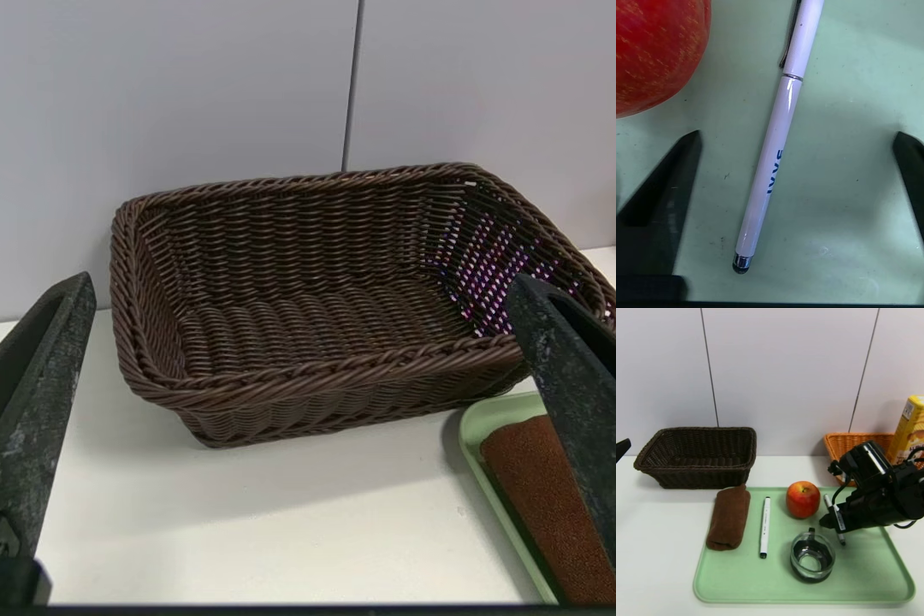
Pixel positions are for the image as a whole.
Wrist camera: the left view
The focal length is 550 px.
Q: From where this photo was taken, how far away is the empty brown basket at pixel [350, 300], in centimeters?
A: 46.6 cm.
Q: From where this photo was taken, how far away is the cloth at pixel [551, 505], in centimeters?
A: 29.0 cm.
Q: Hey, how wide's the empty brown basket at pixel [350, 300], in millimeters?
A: 190 mm.
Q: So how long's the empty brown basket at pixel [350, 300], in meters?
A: 0.298 m.
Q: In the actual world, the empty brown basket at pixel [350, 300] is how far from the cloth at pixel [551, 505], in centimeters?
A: 22.1 cm.
